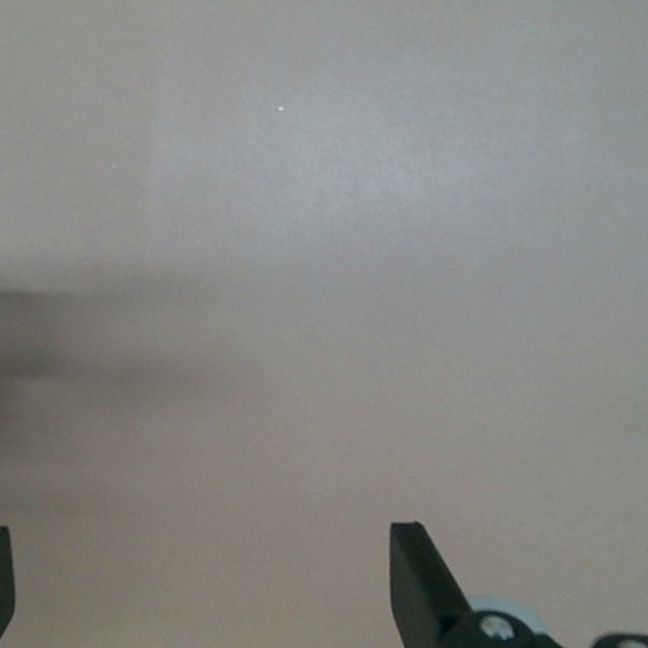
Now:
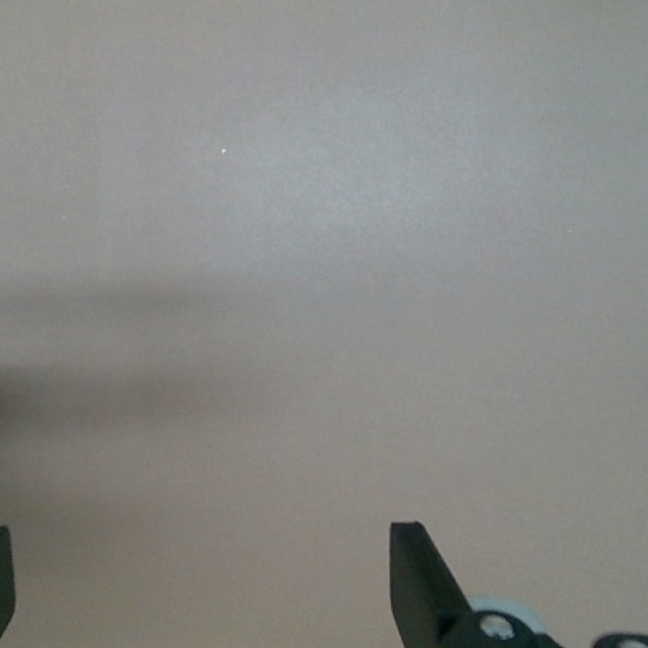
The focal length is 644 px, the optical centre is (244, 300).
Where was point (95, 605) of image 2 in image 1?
[120, 560]
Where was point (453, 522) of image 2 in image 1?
[483, 499]
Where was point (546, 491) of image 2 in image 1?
[578, 473]
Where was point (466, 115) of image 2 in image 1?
[529, 87]
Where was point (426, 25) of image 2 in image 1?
out of view
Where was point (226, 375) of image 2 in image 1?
[267, 337]
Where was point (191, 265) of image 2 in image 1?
[240, 224]
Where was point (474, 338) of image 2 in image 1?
[519, 316]
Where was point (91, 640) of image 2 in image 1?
[114, 594]
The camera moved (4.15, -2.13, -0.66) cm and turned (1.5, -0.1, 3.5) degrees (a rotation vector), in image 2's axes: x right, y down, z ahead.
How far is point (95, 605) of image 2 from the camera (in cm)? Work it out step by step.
Match in image 1: (120, 560)
Lens distortion: small
Without the rotation = (120, 560) rotated by (-1.5, 0.1, -3.5) degrees = (137, 587)
Shift in x = 137 − 95 = 42 px
Pixels from centre = 137 − 244 = -107 px
Depth = (focal length × move right − pixels from centre × move ahead) ÷ shift = (644 × 4.15 − (-107) × (-0.66)) ÷ 42 = (2672.6 − 70.62) ÷ 42 = 2601.98 ÷ 42 = 62.0 cm
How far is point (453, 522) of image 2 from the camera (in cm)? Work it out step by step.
Match in image 1: (483, 499)
Lens distortion: small
Without the rotation = (483, 499) rotated by (-1.5, 0.1, -3.5) degrees = (499, 503)
Shift in x = 499 − 453 = 46 px
Pixels from centre = 499 − 244 = 255 px
Depth = (focal length × move right − pixels from centre × move ahead) ÷ shift = (644 × 4.15 − 255 × (-0.66)) ÷ 46 = (2672.6 − (-168.3)) ÷ 46 = 2840.9 ÷ 46 = 61.8 cm
